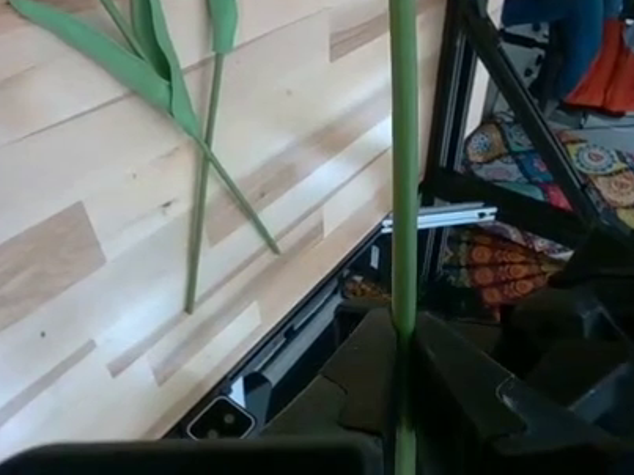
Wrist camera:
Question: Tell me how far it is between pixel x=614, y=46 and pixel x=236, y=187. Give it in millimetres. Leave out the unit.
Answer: 2369

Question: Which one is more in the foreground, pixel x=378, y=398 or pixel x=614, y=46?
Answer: pixel x=378, y=398

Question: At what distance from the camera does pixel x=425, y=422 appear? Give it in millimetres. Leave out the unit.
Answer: 84

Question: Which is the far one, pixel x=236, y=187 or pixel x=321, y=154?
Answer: pixel x=321, y=154

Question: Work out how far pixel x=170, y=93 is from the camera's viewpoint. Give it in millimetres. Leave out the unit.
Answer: 283

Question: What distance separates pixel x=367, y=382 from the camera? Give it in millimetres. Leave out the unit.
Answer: 72

